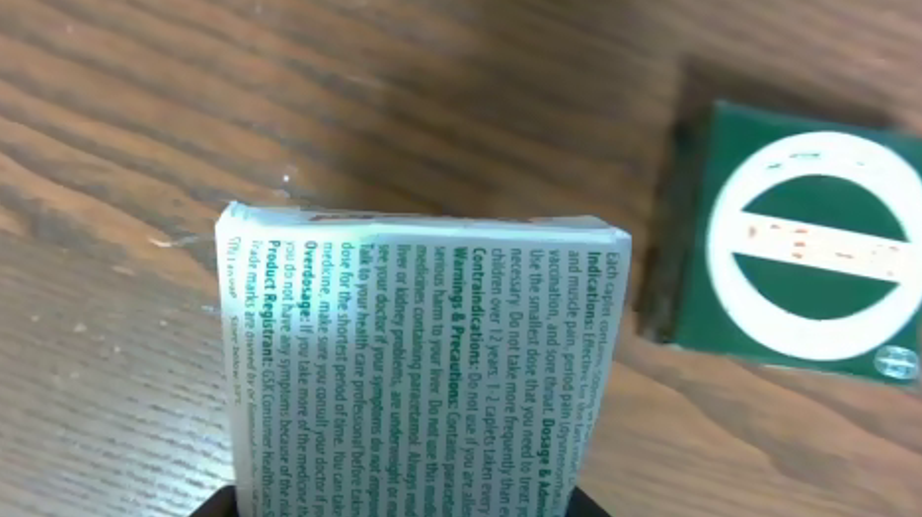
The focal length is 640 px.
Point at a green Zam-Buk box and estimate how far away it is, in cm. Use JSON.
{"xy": [798, 259], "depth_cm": 15.7}
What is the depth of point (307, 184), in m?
0.179
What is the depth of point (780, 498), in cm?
18.5
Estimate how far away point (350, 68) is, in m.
0.179
